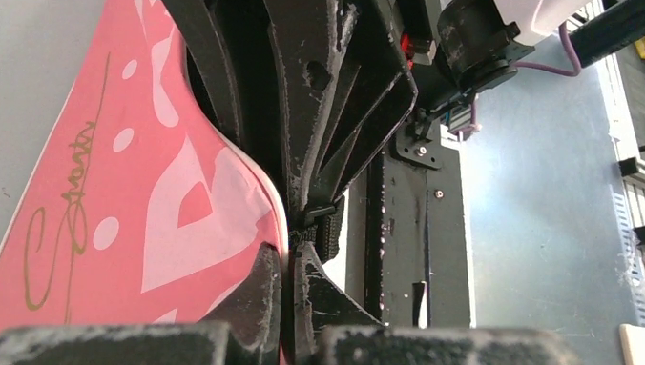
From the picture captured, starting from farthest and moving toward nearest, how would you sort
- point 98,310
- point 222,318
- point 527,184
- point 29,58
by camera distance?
point 527,184 → point 29,58 → point 98,310 → point 222,318

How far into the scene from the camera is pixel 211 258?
16.1 cm

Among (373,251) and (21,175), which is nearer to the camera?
(21,175)

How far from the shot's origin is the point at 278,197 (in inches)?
5.54

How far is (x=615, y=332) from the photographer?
580mm

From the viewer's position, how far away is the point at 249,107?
13.7 cm

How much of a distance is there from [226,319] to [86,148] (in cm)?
23.0

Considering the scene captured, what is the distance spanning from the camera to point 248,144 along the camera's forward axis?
14.4 cm

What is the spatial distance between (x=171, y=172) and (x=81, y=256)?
7.7 cm

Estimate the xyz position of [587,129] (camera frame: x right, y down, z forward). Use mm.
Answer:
(446, -90, 725)

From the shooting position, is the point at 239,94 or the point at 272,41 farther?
the point at 239,94

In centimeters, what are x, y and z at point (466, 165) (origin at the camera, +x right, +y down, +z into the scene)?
(18.1, -2.1, 53.3)

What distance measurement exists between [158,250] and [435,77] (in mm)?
371

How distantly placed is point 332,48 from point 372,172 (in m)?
0.361

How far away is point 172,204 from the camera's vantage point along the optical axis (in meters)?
0.186

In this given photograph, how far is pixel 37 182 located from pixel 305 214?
0.231 m

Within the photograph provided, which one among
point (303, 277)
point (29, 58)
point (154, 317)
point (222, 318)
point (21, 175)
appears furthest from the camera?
point (29, 58)

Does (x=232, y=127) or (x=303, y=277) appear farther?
(x=232, y=127)

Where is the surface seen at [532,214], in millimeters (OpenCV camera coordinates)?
(283, 44, 570)

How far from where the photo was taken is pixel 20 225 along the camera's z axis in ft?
0.850

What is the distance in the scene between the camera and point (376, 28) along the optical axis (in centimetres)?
12.1

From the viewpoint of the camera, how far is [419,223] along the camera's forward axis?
45.9cm

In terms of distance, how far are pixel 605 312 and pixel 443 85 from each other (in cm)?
40.5
